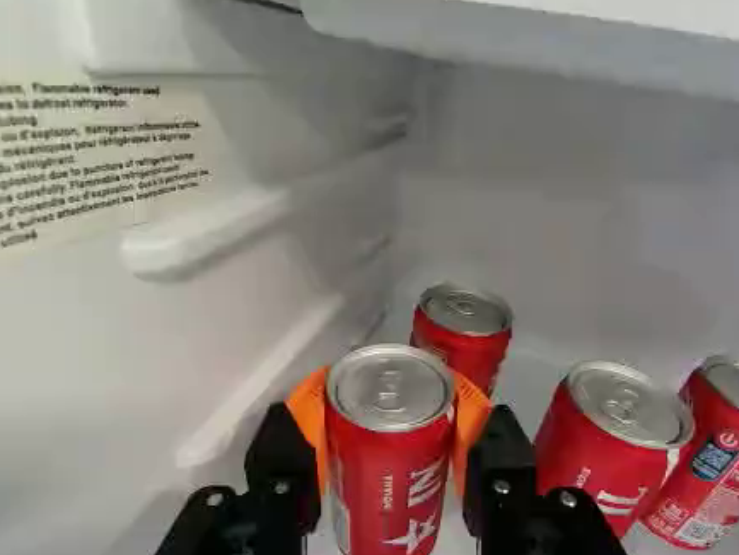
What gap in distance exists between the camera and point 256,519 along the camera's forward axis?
11.5cm

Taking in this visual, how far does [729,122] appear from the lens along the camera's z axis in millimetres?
270

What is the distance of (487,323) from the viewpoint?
0.728ft

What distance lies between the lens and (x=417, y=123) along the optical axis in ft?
1.12

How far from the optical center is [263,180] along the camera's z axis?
0.555 feet

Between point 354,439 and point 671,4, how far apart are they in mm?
144

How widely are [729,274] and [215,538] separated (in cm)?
38.3

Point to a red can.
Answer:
(391, 484)

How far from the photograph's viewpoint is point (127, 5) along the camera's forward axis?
0.329 ft

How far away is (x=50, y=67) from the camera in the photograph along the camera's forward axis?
0.295 feet

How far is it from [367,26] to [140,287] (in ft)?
0.31

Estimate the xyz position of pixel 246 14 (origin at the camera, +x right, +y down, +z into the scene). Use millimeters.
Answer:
(-38, -82, 139)

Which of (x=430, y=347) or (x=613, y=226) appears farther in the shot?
(x=613, y=226)

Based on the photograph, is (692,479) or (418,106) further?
(418,106)

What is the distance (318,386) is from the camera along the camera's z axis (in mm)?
162

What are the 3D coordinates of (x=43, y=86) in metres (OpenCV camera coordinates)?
(-0.066, -0.038, 0.090)

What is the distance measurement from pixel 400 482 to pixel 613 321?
0.28m

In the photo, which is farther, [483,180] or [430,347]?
[483,180]
